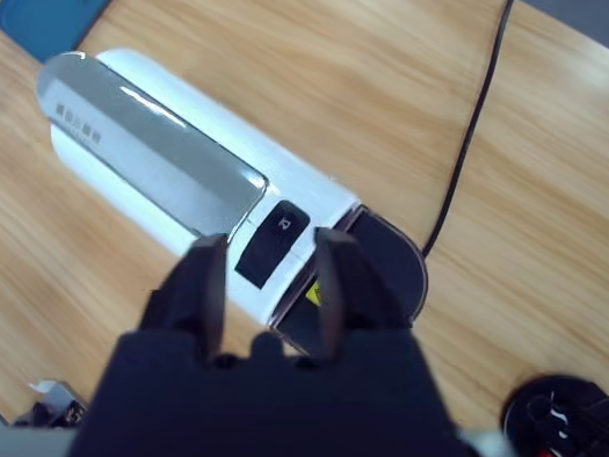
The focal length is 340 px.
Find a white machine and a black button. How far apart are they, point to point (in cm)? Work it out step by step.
White machine: pixel (172, 159), depth ~ 19.8 cm
Black button: pixel (285, 223), depth ~ 18.3 cm
Gap in the image plane ~ 7.5 cm
Depth gap = 19.8 - 18.3 = 1.5 cm
Distance = sqrt(gap in the image plane**2 + depth gap**2) = sqrt(7.5**2 + 1.5**2) = 7.6 cm
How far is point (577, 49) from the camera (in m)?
0.350
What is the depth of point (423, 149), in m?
0.378
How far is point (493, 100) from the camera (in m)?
0.365
